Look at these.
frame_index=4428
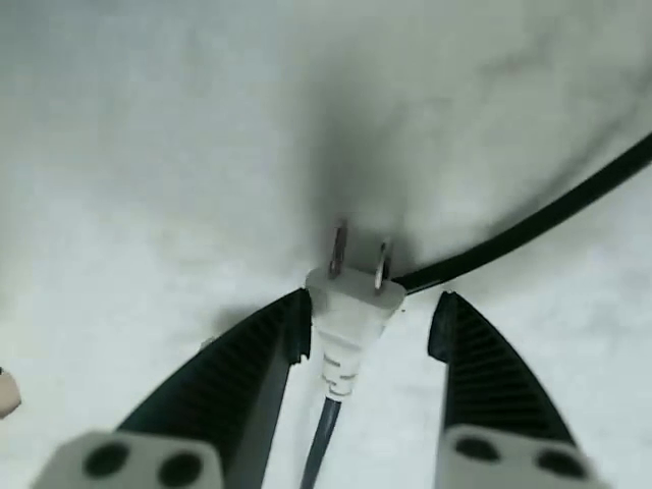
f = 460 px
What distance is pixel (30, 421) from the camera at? 195 mm
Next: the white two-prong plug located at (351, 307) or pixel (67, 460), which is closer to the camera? pixel (67, 460)
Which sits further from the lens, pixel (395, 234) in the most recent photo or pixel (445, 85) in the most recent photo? pixel (395, 234) in the most recent photo
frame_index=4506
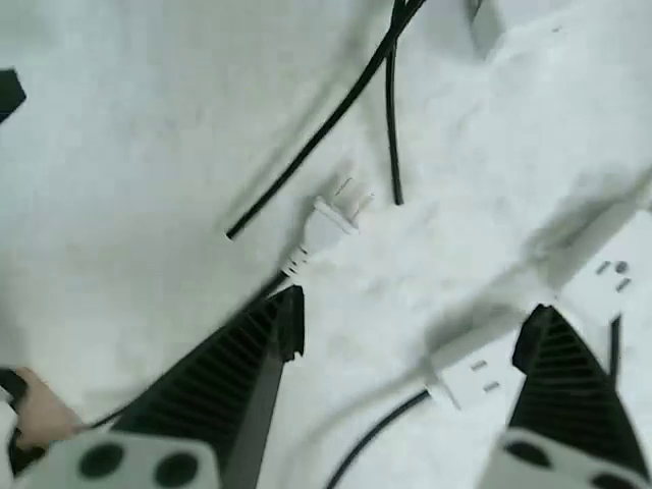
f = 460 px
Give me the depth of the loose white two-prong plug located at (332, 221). 233 mm
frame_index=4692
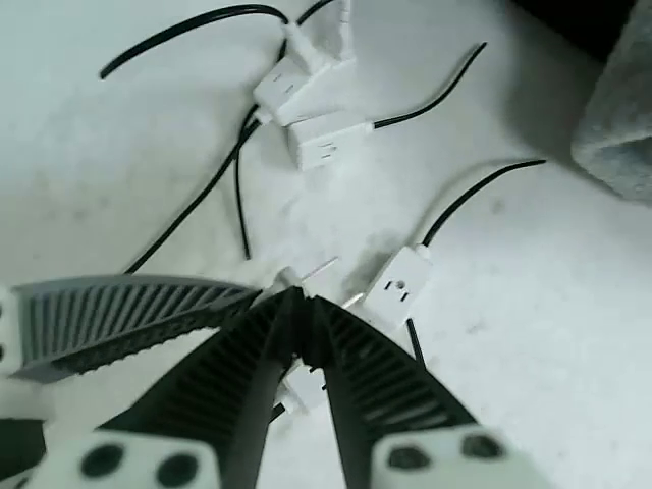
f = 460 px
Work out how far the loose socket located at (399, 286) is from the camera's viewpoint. 292 mm
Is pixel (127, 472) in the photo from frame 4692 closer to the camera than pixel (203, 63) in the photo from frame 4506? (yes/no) yes
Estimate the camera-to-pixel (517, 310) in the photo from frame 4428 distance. 148 mm
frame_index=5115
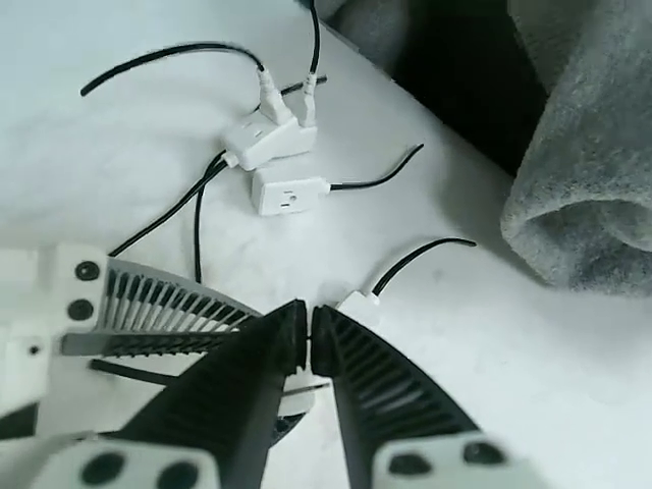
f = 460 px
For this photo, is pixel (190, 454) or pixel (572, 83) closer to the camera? pixel (190, 454)
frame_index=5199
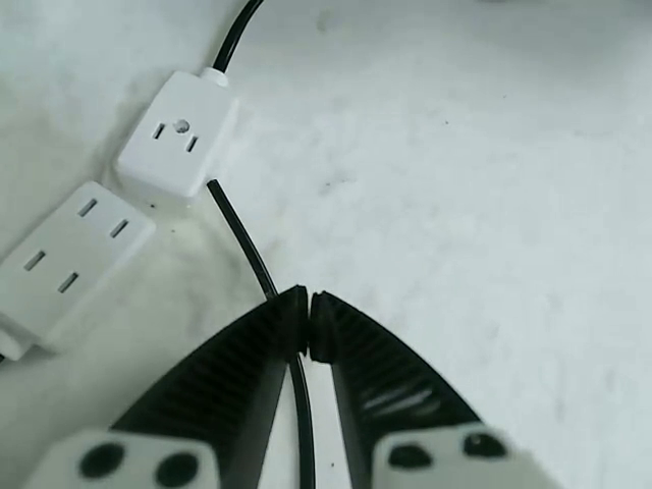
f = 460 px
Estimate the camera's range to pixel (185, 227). 179 mm
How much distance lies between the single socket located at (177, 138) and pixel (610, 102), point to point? 234 mm
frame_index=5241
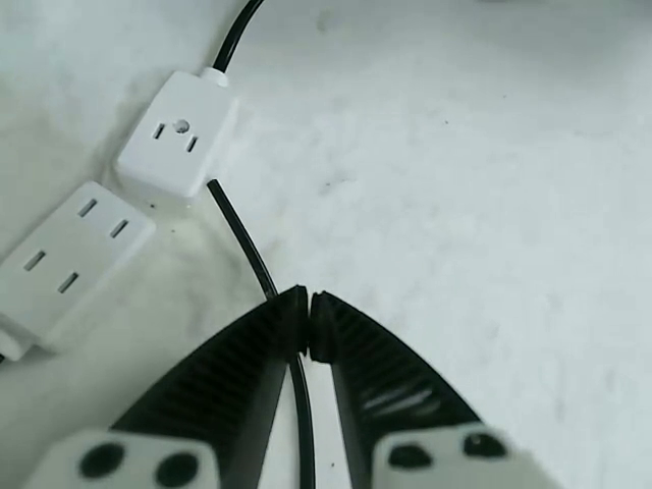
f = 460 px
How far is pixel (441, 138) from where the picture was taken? 221 mm
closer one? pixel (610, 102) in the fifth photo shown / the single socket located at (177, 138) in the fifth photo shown the single socket located at (177, 138) in the fifth photo shown
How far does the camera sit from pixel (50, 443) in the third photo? 259 mm
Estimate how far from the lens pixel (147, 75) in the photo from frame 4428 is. 124 mm
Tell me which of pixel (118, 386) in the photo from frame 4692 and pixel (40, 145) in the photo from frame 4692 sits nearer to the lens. pixel (118, 386) in the photo from frame 4692
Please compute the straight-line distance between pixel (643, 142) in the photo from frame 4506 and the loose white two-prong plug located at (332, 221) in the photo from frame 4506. 150 mm
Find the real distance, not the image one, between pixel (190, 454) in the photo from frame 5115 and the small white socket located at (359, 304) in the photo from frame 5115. 223 mm
